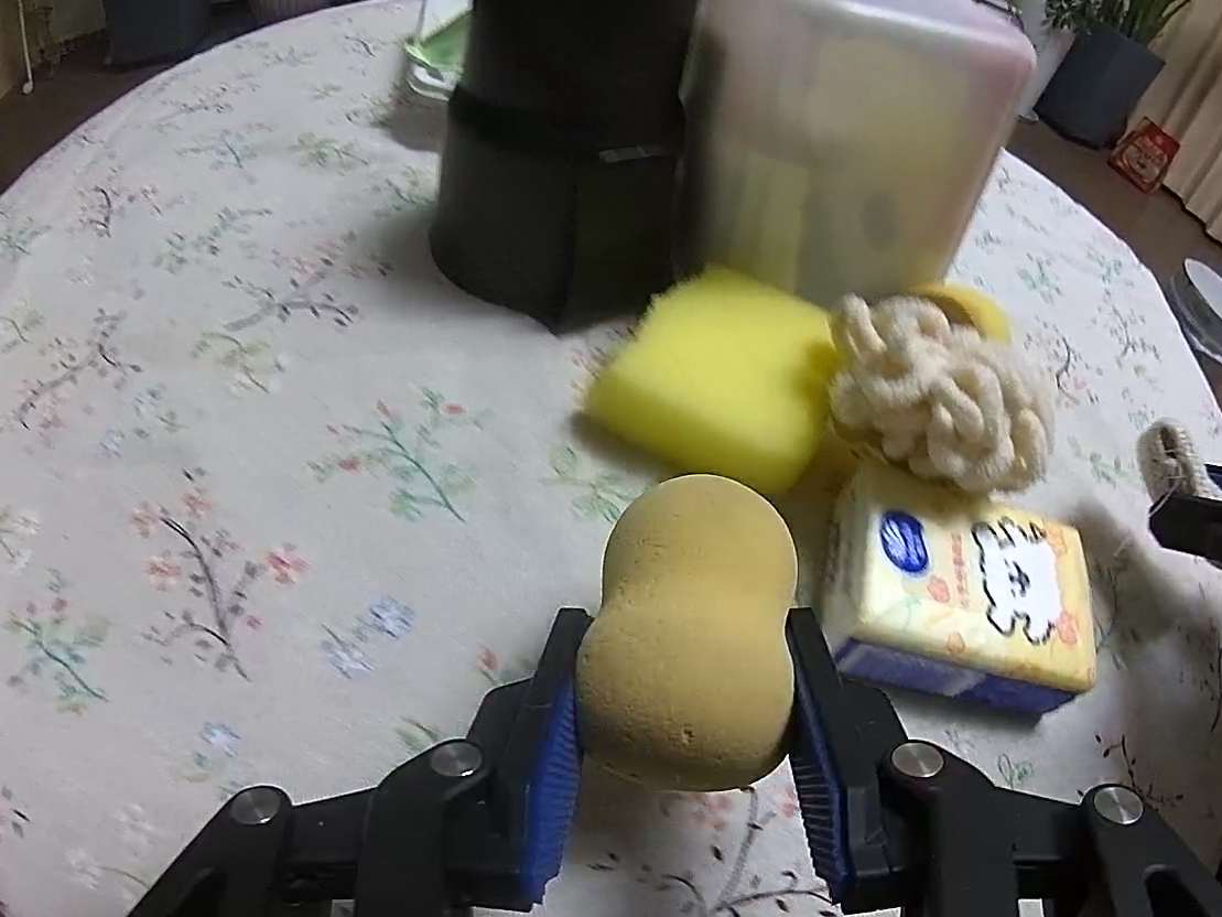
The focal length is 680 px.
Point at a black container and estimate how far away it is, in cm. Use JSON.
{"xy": [558, 129], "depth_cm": 17.2}
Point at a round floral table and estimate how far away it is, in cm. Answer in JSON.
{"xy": [139, 413], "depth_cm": 15.3}
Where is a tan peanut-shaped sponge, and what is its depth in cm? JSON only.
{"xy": [691, 635], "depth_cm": 9.5}
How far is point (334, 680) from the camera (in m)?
0.130
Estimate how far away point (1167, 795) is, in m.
0.149
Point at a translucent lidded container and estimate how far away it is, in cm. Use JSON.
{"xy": [842, 116], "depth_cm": 17.2}
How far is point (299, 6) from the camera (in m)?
1.260
